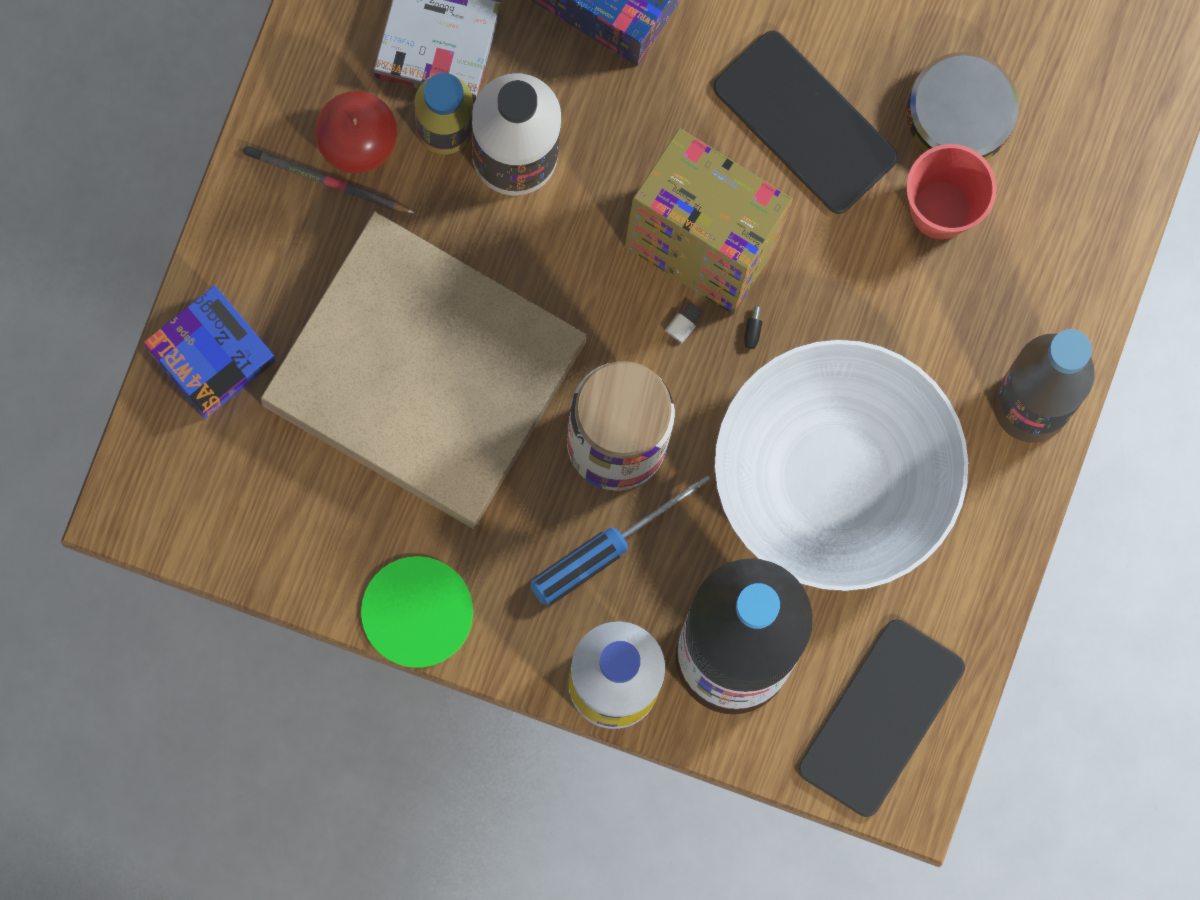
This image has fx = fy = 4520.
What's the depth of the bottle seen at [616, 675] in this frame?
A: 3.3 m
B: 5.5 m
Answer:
A
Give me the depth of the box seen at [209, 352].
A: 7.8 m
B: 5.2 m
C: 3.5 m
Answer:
C
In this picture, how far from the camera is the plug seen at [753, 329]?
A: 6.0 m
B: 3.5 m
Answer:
B
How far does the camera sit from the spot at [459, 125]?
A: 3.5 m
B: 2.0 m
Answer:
A
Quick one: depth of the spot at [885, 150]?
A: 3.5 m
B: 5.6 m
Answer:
A
